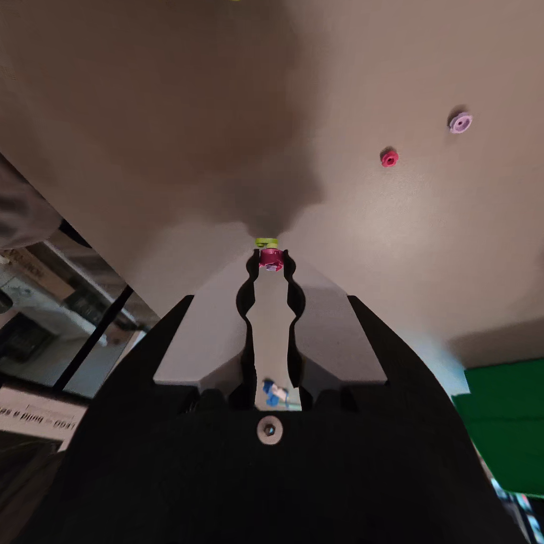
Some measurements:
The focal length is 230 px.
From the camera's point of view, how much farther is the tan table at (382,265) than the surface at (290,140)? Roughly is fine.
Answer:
49 mm
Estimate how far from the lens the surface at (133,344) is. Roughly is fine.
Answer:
1990 mm
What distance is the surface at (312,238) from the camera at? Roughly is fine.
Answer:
161 mm
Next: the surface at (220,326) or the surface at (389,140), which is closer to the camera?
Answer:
The surface at (220,326)
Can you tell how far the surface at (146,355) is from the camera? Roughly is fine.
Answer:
71 mm
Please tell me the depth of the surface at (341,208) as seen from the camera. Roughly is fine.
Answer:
141 mm
